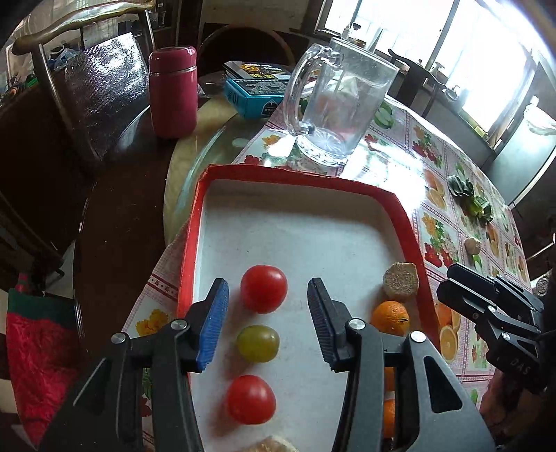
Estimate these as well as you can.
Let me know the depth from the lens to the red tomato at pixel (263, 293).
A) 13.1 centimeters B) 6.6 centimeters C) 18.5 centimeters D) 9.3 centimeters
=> A
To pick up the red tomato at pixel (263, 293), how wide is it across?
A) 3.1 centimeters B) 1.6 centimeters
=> A
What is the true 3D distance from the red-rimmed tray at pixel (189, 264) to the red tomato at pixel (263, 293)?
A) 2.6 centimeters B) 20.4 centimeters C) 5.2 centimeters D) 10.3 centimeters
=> C
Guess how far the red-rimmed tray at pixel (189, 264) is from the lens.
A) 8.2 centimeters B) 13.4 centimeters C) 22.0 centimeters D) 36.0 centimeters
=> B
